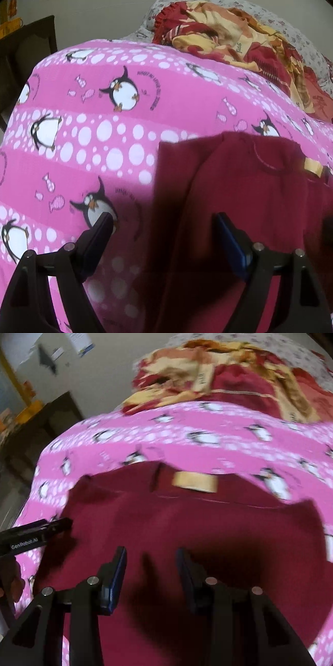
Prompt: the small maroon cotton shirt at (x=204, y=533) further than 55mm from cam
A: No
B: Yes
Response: B

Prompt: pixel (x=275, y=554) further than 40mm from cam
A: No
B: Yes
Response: B

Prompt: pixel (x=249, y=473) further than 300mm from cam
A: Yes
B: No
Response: B

